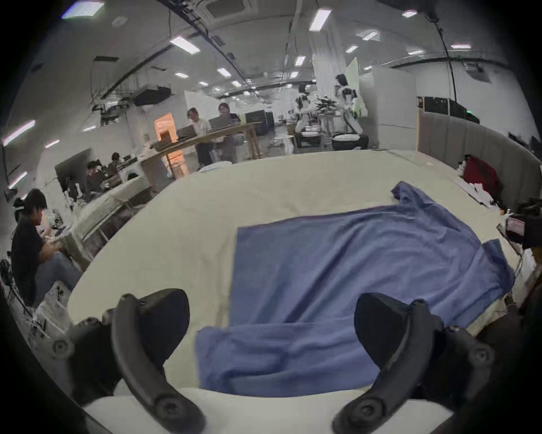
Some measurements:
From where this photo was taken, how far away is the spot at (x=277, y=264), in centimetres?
About 29.7 centimetres.
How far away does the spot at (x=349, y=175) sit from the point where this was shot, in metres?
About 0.604 metres.
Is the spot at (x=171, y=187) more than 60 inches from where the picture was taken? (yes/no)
No.
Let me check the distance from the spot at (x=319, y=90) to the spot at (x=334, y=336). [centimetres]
About 635.5 centimetres.
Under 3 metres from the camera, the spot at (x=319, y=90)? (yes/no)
No.
